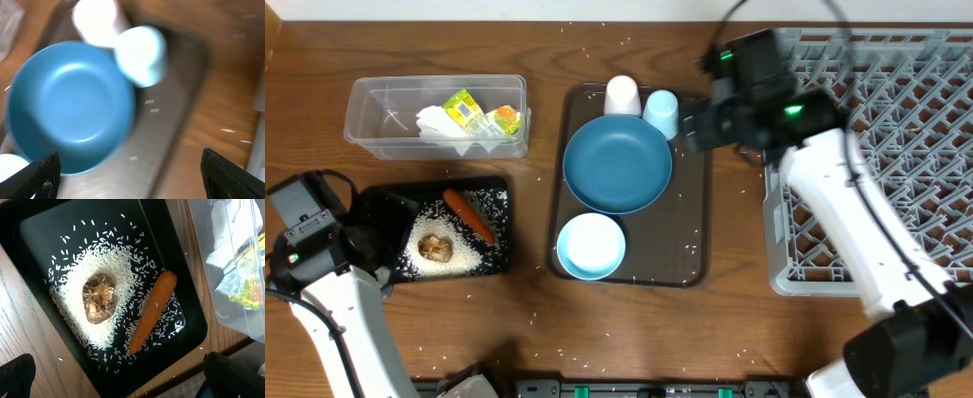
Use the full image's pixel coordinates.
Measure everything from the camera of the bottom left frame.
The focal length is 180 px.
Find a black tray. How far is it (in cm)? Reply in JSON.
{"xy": [24, 232], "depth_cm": 20.9}
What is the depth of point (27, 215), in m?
0.204
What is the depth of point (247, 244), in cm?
21.5
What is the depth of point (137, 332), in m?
0.265
